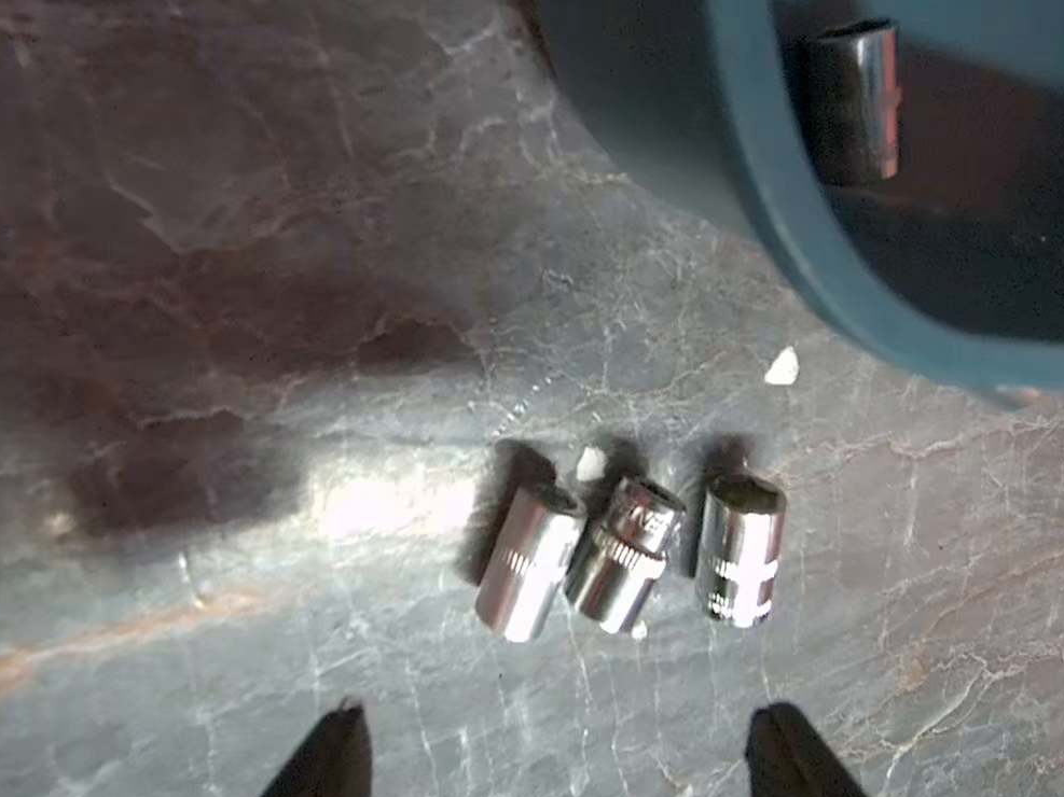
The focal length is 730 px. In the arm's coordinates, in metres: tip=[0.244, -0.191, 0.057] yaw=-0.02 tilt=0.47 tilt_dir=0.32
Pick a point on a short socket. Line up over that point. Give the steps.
Short socket: pixel (541, 527)
Spot straight below the gripper: (449, 545)
Error right in the picture: about 0.014 m
Error up in the picture: about 0.006 m
Picture right, in the arm's axes = (cos(yaw), sin(yaw)) = (cos(-0.02), sin(-0.02)) = (1.000, -0.020)
Picture up, in the arm's axes = (-sin(yaw), cos(yaw)) = (0.020, 1.000)
Move = error right * picture right + error up * picture up = 0.014 * (1.000, -0.020) + 0.006 * (0.020, 1.000) = (0.014, 0.006) m
Target = tip + move = (0.244, -0.191) + (0.014, 0.006) = (0.258, -0.185) m
Length of the move = sqrt(0.014^2 + 0.006^2) = 0.015 m
Lined up to begin with (within 0.02 m)? 0.015 < 0.02, so yes
